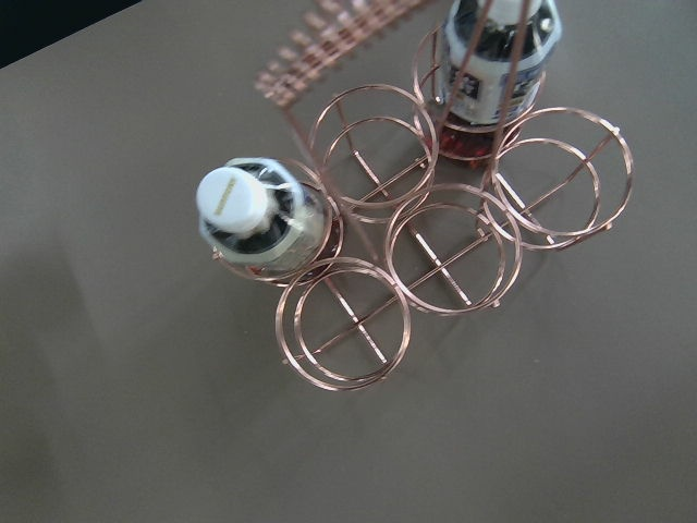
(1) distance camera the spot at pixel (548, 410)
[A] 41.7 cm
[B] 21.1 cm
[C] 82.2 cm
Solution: [A] 41.7 cm
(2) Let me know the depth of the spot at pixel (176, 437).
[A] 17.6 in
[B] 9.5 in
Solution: [A] 17.6 in
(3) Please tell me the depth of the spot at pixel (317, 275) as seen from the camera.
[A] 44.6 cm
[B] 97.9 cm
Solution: [A] 44.6 cm
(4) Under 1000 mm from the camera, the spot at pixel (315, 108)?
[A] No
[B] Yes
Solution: [B] Yes
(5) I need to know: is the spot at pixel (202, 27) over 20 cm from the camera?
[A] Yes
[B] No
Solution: [A] Yes
